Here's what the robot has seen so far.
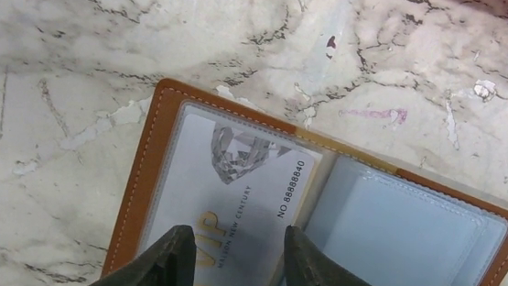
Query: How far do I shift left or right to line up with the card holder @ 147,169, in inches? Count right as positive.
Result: -1.6
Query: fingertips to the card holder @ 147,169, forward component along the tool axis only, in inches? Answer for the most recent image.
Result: 1.3
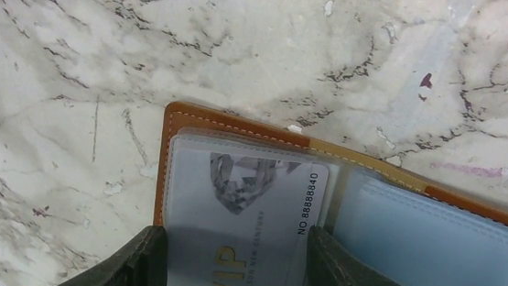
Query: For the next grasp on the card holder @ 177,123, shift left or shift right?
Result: left
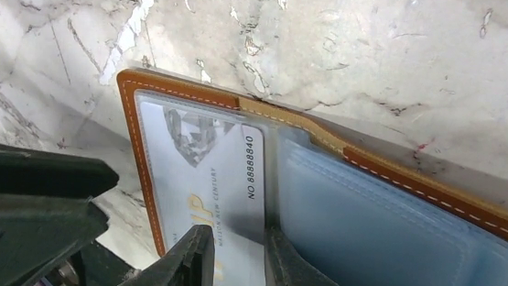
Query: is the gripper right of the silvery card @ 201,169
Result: Yes.
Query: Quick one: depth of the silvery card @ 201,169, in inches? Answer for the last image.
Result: 5.9
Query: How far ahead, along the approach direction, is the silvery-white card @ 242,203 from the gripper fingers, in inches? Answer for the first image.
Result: 0.7
